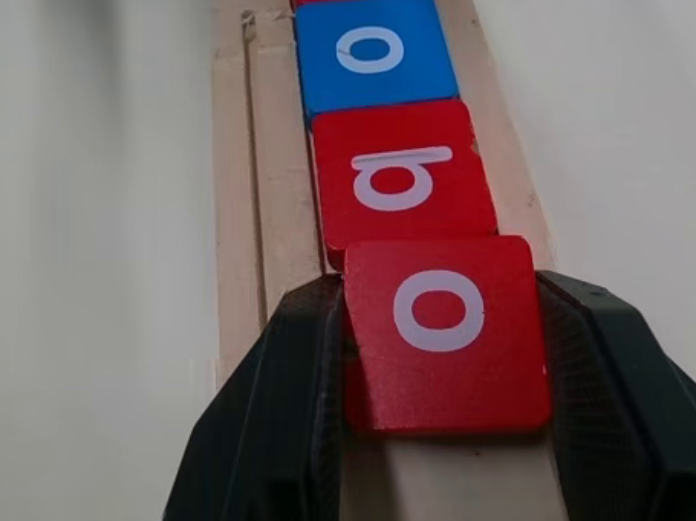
**What distance is the surface at (493,417) from the camera at in m?**
0.082 meters

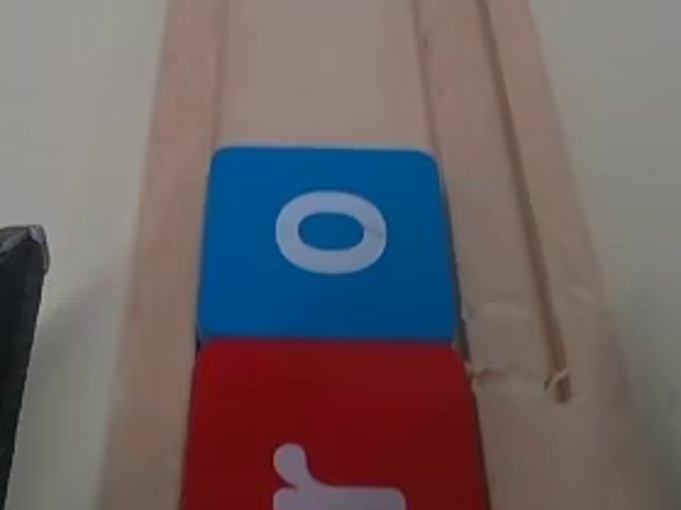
**What distance is the surface at (540,115) from the camera at in m?**
0.143 meters

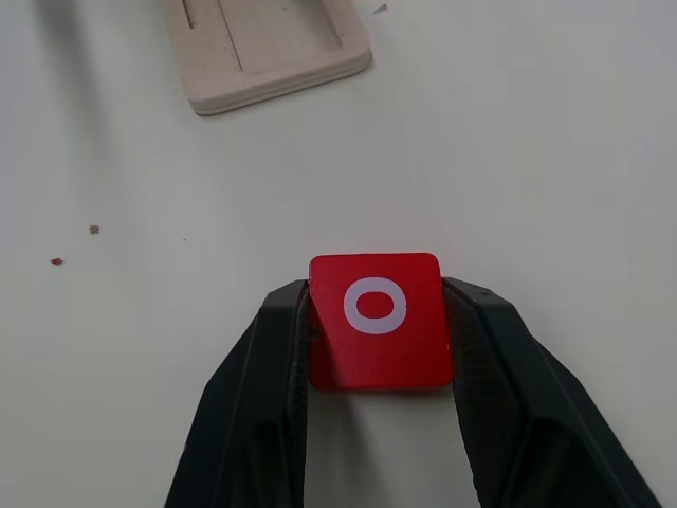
**What distance is the surface at (288,323) from the camera at in m?**
0.075 meters

